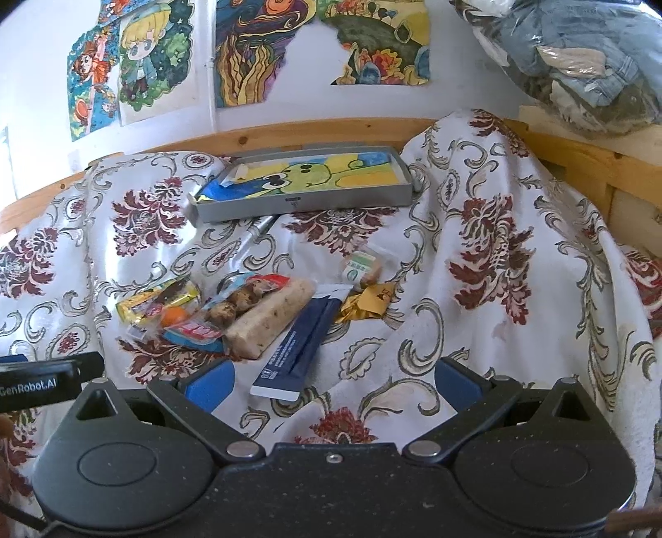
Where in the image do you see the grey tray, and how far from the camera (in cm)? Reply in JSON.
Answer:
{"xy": [302, 203], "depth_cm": 45.6}

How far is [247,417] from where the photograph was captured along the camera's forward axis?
0.757 ft

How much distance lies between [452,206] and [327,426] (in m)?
0.320

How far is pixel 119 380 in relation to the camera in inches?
9.81

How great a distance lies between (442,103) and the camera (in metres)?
0.632

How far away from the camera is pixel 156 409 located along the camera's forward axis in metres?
0.071

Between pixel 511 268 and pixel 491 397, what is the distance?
0.236 metres

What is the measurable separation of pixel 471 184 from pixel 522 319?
0.701 ft

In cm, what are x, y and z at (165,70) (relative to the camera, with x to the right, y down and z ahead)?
(-44.8, -56.7, 57.4)

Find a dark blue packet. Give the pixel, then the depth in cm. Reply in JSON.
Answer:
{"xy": [298, 352], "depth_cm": 27.0}

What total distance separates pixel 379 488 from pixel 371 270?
1.049 ft

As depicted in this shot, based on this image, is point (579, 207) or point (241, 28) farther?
point (241, 28)

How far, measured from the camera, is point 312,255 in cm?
41.2

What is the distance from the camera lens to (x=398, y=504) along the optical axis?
0.041 m

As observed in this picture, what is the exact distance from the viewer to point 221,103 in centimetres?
63.7

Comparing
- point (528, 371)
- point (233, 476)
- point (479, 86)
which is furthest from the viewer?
point (479, 86)

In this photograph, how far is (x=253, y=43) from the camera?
55.9 cm

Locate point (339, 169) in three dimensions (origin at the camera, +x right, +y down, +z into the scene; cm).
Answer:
(0.7, -23.9, 60.9)

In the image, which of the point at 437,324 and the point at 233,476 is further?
the point at 437,324
